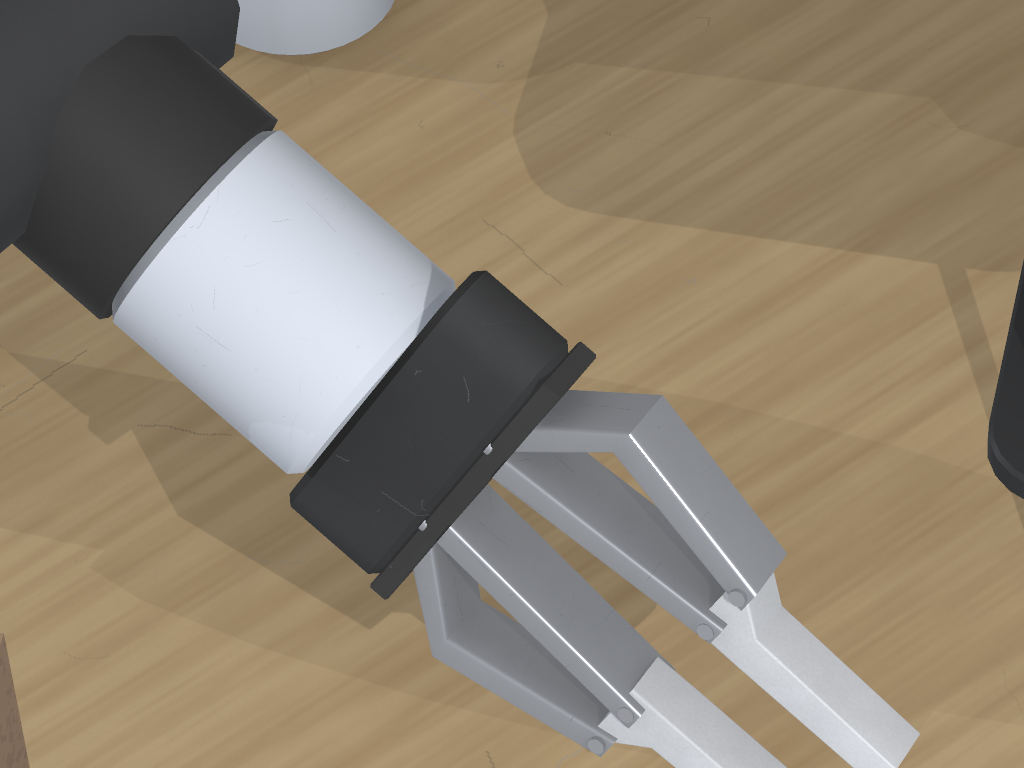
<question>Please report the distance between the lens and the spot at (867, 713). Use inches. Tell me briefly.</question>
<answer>It's roughly 41.8in from the lens.</answer>
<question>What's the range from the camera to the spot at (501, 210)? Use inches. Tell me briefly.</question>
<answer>The depth is 57.1in.</answer>
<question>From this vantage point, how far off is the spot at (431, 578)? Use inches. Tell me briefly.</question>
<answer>It's 42.9in away.</answer>
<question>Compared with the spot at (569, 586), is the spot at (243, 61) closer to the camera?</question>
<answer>no</answer>
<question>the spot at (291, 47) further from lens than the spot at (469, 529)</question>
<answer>yes</answer>
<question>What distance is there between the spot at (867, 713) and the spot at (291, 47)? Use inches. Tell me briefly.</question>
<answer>20.1in</answer>
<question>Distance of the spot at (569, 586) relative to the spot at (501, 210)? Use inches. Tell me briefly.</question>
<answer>About 14.9in, straight-line.</answer>
